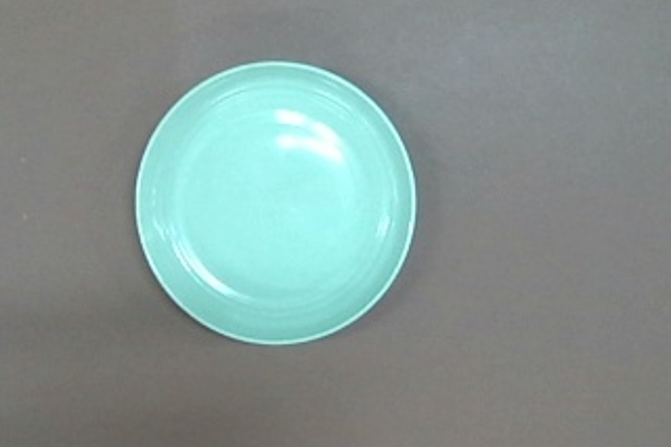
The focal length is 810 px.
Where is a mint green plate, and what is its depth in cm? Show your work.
Position in the image: (277, 179)
Opposite edges: (275, 61), (275, 343)
Apparent span = 343 - 61 = 282 px
Physical span ≈ 19.9 cm
Distance = focal length · physical span / apparent span = 810 · 19.9 / 282 = 57.2 cm
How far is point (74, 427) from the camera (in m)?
0.64
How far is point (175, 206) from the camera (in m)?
0.60
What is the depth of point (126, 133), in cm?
59.2
